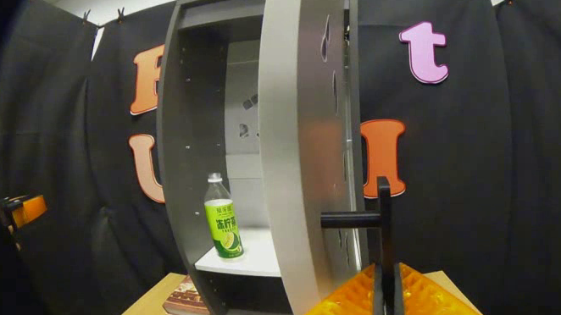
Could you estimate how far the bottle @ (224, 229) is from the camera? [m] 0.608 metres.
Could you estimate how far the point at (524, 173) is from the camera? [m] 0.829 metres.
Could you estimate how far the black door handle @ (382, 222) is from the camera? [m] 0.122 metres.
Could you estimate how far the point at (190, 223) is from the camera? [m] 0.634 metres.
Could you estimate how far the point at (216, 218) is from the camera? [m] 0.607 metres.
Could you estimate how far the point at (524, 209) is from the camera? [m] 0.819 metres.
